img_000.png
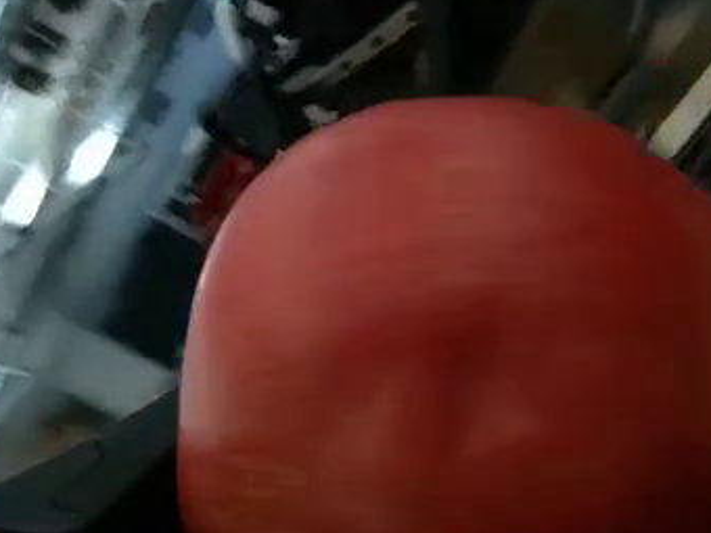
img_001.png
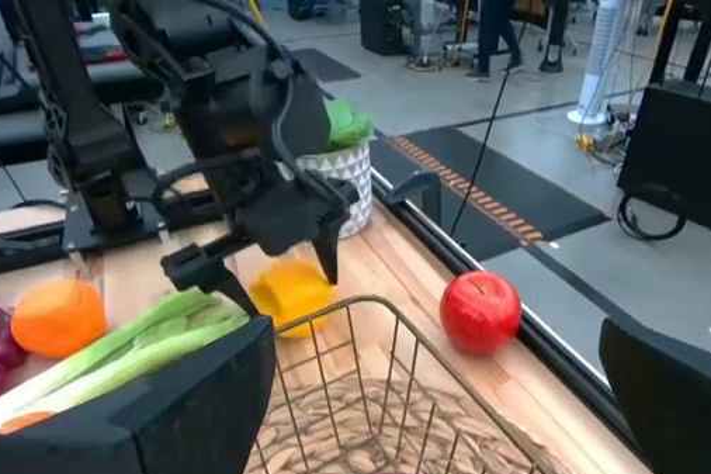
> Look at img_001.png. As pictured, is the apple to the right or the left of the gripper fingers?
right
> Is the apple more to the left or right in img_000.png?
right
